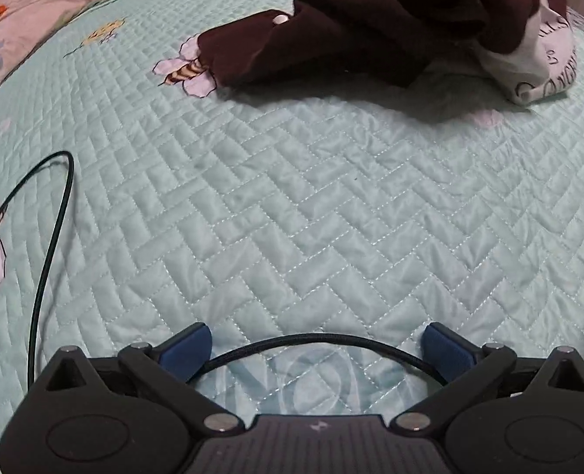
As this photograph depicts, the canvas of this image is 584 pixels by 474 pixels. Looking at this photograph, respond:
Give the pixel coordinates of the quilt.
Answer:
[314, 210]

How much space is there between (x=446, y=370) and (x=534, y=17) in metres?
0.26

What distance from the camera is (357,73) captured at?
9.64 inches

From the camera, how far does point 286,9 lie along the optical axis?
359 mm

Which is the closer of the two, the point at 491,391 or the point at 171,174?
the point at 491,391

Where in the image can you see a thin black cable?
(314,338)

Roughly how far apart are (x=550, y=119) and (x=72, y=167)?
0.40m

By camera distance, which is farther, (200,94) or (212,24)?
(212,24)

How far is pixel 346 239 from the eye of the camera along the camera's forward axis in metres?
0.16

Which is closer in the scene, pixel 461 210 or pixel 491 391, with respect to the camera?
pixel 491 391

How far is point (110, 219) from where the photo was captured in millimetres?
183

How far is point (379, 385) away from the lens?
12.1 centimetres

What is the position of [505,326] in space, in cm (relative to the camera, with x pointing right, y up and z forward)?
(10.0, -4.2, 12.6)

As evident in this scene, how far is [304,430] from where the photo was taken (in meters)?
0.06

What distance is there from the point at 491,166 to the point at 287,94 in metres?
0.16

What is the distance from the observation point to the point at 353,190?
17.7cm

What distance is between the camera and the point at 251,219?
0.17 m

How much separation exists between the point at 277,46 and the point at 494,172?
0.17m

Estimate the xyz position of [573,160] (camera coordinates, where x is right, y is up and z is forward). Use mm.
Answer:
(218, 63, 180)

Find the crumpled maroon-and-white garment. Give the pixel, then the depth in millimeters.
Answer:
(384, 36), 186 millimeters
